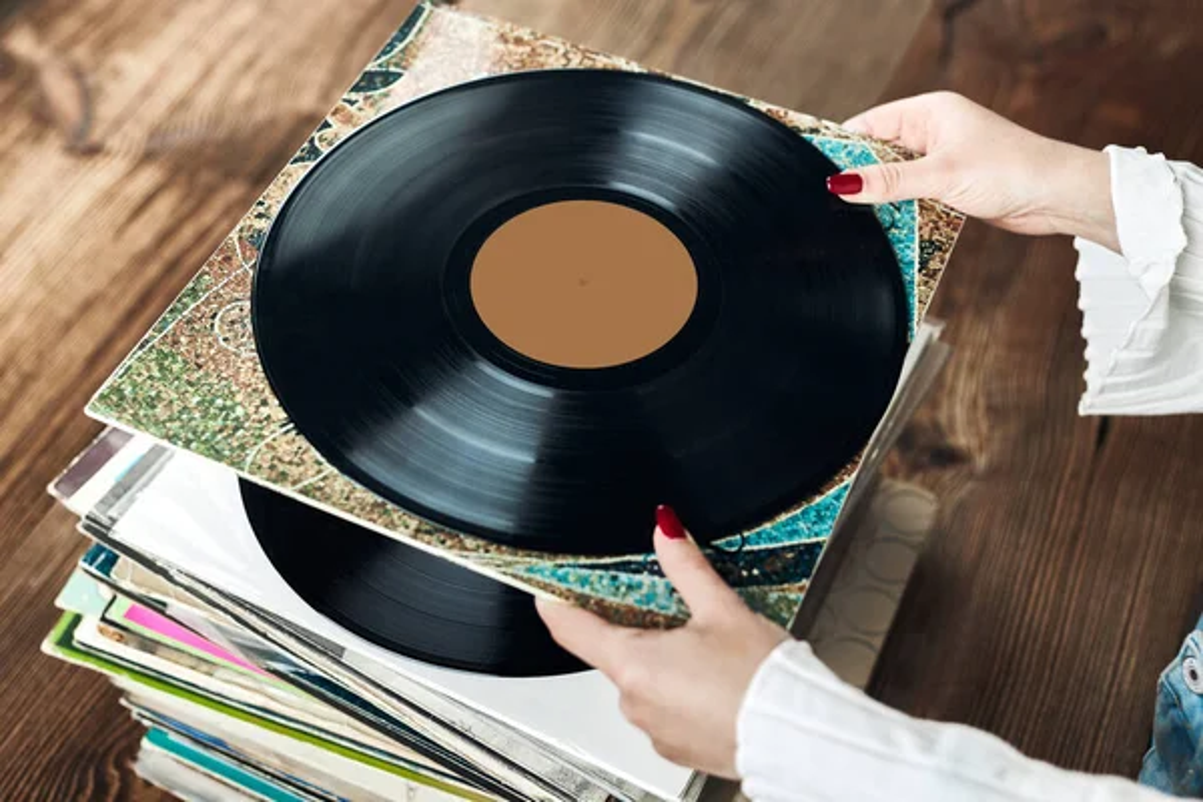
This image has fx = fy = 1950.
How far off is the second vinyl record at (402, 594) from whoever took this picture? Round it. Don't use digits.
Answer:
Ninety-three centimetres.
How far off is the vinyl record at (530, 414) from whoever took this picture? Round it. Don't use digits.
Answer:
Eighty-seven centimetres.
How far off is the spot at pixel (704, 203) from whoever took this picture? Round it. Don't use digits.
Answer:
Ninety-five centimetres.
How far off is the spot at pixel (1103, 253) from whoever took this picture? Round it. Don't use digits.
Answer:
One hundred centimetres.
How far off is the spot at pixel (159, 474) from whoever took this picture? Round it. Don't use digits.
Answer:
Ninety-four centimetres.
